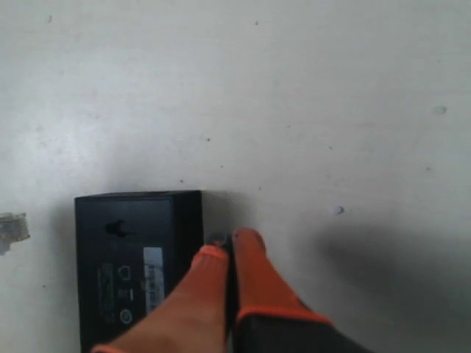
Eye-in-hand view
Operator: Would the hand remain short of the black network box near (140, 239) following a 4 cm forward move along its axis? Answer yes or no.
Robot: no
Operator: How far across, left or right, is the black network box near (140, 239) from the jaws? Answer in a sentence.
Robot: I need to move sideways to line up with the black network box near (140, 239), and the move is 3.6 cm left.
